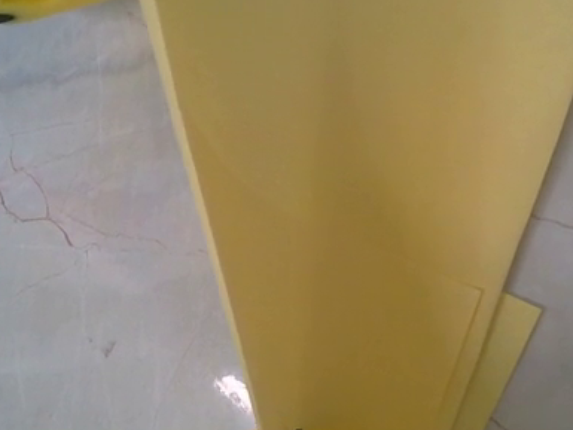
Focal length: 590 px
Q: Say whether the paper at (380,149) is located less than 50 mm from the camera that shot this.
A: no
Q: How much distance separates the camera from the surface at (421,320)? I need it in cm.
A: 8.8 cm
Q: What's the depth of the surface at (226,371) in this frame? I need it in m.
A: 0.106 m
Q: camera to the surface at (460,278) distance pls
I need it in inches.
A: 3.4 in
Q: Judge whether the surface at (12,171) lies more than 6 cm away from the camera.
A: yes
